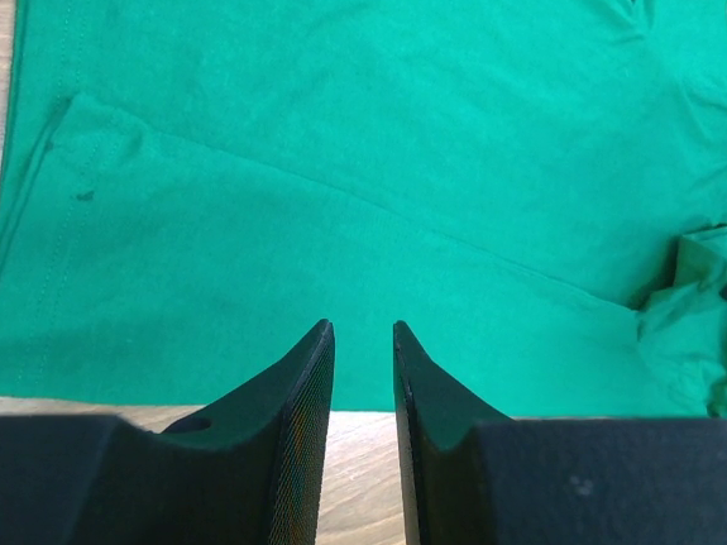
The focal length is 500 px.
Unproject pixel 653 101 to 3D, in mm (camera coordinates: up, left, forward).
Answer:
(143, -243, 401)

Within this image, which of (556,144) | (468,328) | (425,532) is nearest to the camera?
(425,532)

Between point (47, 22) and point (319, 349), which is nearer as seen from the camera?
point (319, 349)

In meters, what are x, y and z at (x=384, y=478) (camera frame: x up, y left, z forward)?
(-0.121, -0.013, 0.291)

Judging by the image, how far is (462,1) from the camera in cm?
30.1

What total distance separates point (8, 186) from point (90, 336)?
0.067 m

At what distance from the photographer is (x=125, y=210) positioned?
217 mm

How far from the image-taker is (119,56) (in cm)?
21.4

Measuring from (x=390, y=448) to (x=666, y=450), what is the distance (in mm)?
276

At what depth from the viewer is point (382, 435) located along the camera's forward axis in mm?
289

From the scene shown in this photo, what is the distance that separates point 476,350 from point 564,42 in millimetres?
229

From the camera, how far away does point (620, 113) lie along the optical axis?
38.1cm

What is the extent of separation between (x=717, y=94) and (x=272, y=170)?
17.20 inches

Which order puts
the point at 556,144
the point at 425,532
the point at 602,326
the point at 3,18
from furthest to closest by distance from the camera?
1. the point at 602,326
2. the point at 556,144
3. the point at 3,18
4. the point at 425,532

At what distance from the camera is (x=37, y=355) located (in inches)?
7.99

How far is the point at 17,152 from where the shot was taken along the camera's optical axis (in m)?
0.197

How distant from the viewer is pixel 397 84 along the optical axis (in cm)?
28.2

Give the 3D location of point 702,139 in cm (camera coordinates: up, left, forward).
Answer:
(12.2, -31.2, 43.8)

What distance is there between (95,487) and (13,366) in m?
0.205

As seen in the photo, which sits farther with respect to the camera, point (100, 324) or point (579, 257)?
point (579, 257)

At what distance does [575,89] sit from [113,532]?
1.293 ft

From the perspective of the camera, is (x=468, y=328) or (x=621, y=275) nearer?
(x=468, y=328)

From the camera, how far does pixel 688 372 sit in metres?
0.433
